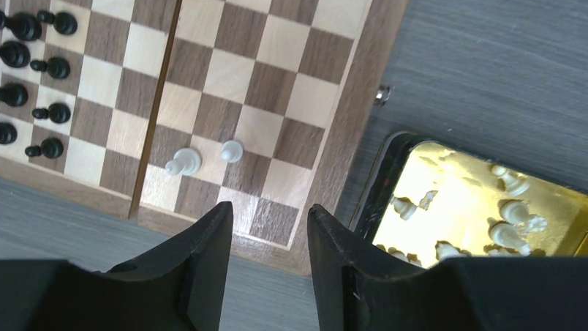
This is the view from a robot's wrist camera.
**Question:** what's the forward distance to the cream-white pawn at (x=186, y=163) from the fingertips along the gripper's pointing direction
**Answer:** 65mm

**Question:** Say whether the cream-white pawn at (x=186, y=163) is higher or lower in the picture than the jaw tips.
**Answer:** higher

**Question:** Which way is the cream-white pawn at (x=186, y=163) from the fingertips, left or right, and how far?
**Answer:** 58mm left

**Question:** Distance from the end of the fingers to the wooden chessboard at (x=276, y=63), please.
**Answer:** 112mm

